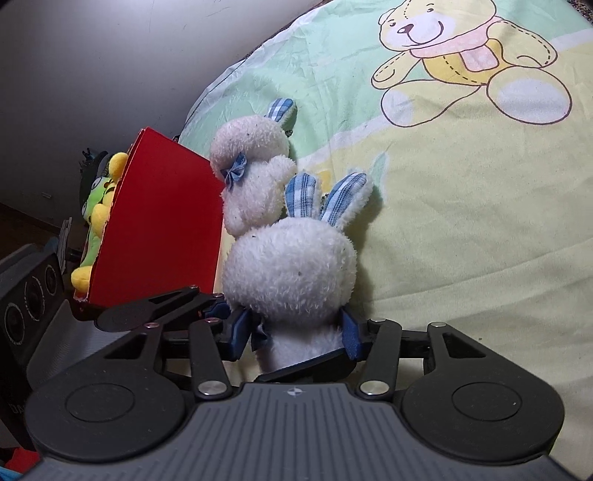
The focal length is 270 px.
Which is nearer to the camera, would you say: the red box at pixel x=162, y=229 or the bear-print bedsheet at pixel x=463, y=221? The bear-print bedsheet.
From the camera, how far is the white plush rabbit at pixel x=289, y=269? Approx. 4.5 in.
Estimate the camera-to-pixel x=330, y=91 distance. Approx. 10.4 in.
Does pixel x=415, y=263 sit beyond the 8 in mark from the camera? No.
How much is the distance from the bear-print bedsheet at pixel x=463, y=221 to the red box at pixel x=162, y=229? Approx. 10.3 in.
